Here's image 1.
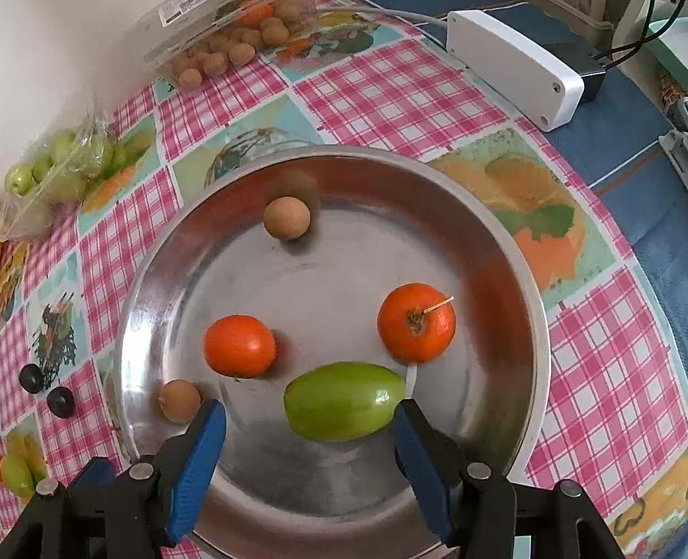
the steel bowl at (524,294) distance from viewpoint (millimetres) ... 136
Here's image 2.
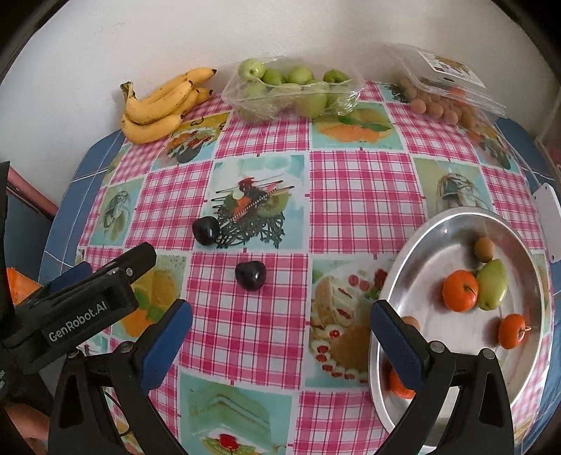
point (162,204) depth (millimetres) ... 257
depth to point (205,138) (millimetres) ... 286
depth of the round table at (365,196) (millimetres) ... 205
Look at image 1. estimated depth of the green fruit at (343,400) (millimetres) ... 126
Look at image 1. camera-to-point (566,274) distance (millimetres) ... 165
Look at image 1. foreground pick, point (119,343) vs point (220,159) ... point (119,343)
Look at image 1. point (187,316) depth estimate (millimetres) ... 199
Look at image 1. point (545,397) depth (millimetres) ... 120
